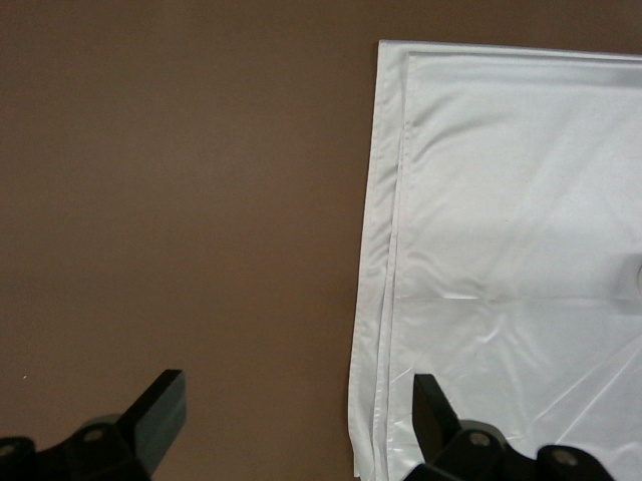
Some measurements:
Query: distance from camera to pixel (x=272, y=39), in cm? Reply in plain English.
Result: It's about 54.4 cm away.
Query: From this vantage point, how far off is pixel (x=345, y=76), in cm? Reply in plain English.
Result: Depth: 55.0 cm.
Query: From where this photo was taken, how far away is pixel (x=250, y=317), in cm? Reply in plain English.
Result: Roughly 60.1 cm.
